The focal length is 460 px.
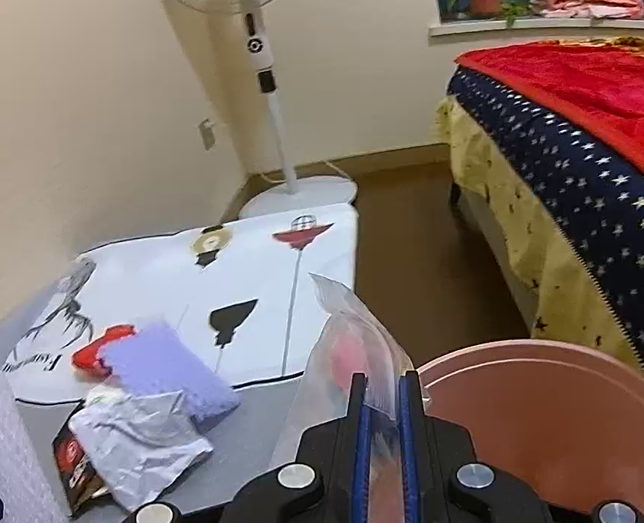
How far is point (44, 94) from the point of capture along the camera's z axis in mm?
641

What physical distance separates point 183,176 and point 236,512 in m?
1.206

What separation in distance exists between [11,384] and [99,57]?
67.4 cm

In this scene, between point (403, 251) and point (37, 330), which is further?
point (403, 251)

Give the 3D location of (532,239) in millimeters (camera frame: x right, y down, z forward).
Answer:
(249, -28, 505)

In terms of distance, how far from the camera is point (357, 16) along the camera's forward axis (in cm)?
137.2

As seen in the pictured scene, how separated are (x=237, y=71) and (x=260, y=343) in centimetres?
132.9

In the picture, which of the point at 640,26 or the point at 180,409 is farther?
the point at 640,26

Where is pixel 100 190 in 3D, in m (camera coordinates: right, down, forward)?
(-0.431, -0.138, 0.810)

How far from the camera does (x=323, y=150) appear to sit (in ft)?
5.296

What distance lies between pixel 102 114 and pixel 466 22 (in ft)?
3.882

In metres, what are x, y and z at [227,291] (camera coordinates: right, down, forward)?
(-0.108, 0.033, 0.511)

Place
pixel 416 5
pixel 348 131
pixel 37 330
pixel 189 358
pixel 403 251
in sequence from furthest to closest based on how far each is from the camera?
pixel 348 131, pixel 416 5, pixel 403 251, pixel 37 330, pixel 189 358

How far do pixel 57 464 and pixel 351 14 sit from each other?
1.472 metres

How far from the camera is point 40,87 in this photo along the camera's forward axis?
24.77 inches

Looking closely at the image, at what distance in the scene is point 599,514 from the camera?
2.27 inches

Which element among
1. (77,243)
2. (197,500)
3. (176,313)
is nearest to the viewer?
(197,500)

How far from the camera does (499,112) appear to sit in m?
0.626

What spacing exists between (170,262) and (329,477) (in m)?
0.571

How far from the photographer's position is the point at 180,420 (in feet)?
1.011

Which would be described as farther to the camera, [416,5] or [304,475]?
[416,5]

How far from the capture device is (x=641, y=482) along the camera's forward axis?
257 mm

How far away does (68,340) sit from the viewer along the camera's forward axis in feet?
1.668
